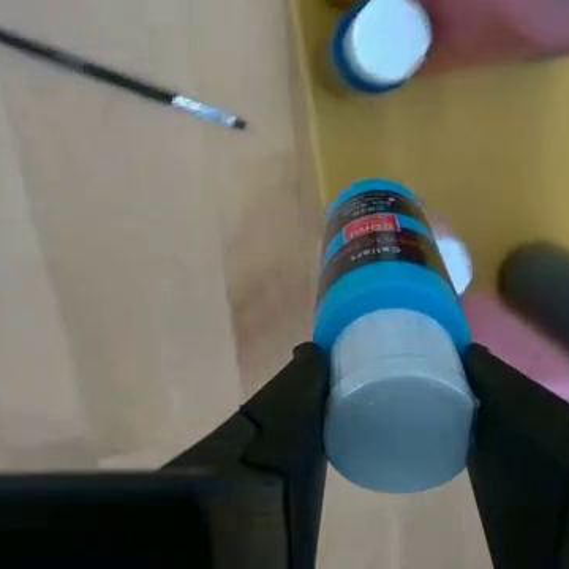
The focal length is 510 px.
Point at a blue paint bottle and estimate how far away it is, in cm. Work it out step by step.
Location: (391, 332)
Edges: (317, 342), (466, 328)
Apparent size = sqrt((466 - 317)^2 + (342 - 328)^2) = 150 px
Real size ≈ 3.0 cm
Distance = focal length * real size / apparent size = 510 * 3.0 / 150 = 10.2 cm
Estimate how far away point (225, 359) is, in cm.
30.5
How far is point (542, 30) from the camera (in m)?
0.143
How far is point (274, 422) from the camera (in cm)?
7.0
